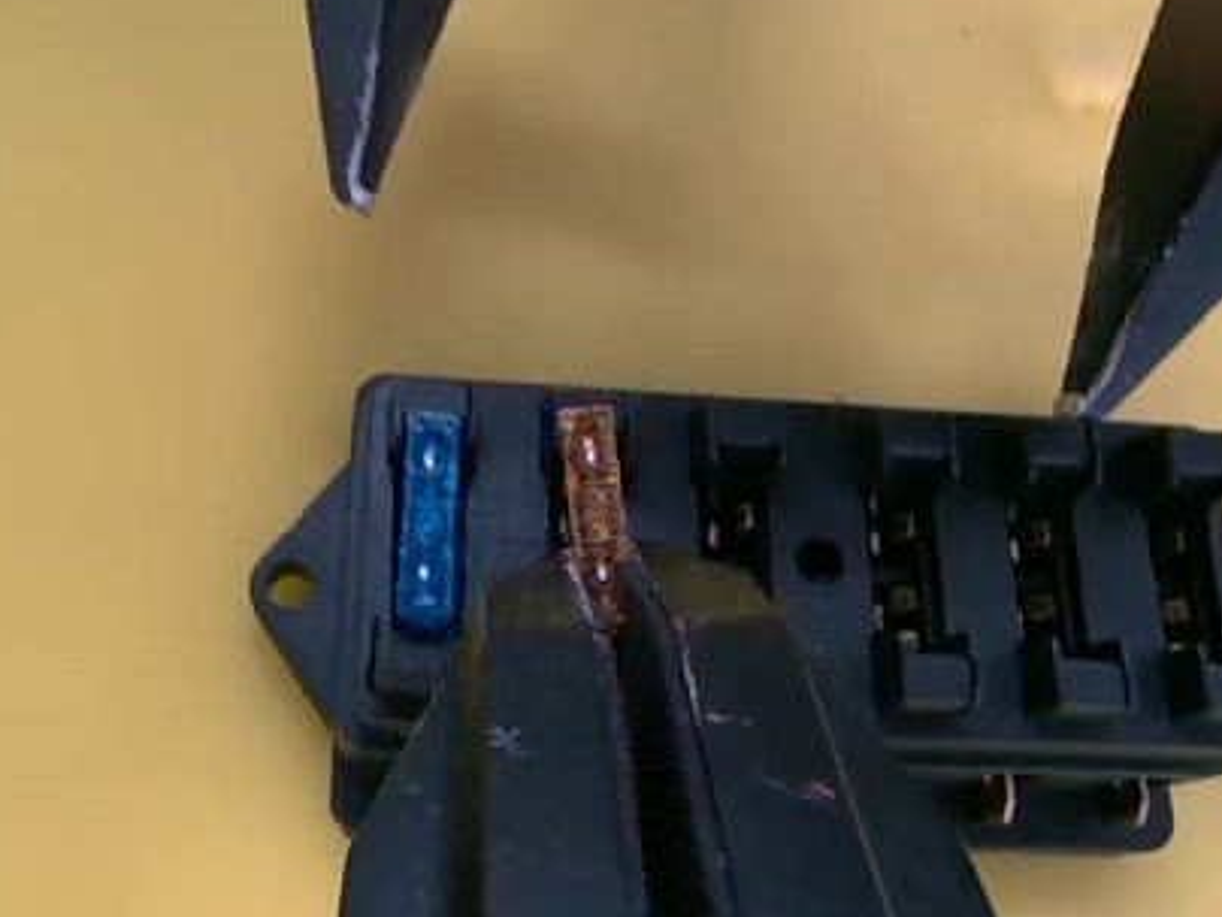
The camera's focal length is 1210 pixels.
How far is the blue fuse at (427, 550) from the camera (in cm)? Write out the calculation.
Real size ≈ 2.3 cm
Endpoints: (423, 640), (435, 413)
Size in pixels = sqrt((435 - 423)^2 + (640 - 413)^2) = 227 px
Distance from the camera = focal length * real size / size in pixels = 1210 * 2.3 / 227 = 12.3 cm
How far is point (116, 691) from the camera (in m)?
0.129
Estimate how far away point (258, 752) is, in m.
0.129
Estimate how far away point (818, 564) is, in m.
0.124
